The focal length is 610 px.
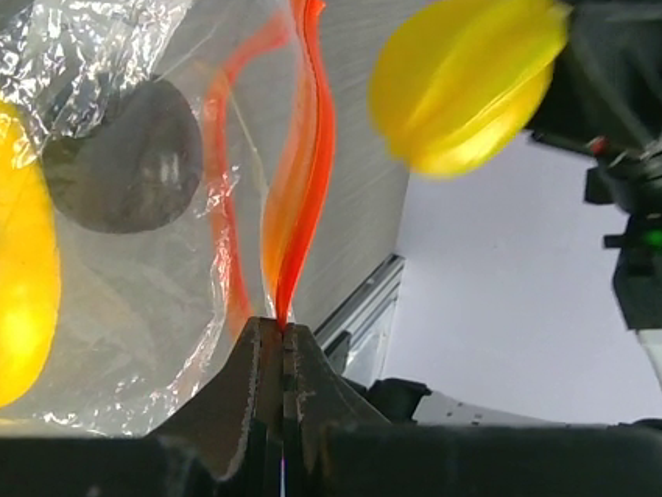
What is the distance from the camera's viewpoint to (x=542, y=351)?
0.926 metres

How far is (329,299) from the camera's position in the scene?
72.7cm

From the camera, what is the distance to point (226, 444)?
0.073 meters

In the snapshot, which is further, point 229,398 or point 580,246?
point 580,246

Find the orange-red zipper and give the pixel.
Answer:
(301, 170)

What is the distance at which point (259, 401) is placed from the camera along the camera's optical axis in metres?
0.091

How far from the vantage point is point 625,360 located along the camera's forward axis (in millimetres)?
876

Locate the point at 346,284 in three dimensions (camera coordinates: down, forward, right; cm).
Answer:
(4.5, 76.7, 1.9)

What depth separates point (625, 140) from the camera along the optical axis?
28.0 centimetres

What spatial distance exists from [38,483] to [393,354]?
1034 mm

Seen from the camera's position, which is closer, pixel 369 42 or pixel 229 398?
pixel 229 398

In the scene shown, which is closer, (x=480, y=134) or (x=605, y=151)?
(x=480, y=134)

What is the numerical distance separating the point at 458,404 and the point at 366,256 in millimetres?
226

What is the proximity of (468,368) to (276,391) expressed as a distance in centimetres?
94.3

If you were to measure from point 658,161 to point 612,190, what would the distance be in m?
0.044

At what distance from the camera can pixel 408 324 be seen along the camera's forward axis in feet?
3.315

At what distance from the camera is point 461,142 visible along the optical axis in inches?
9.34

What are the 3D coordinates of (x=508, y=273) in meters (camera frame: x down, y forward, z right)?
(0.036, 0.903, 0.256)
